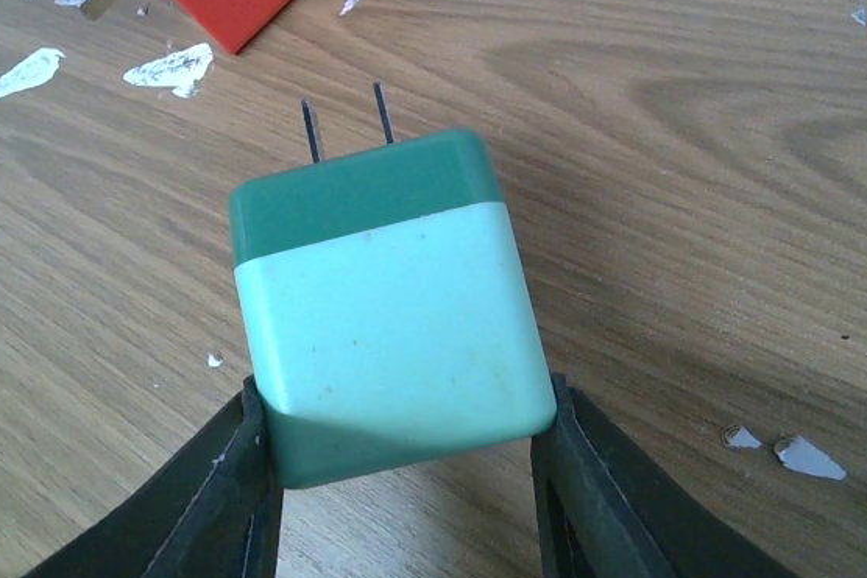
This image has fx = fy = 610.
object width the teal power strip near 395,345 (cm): 4
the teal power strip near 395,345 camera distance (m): 0.08
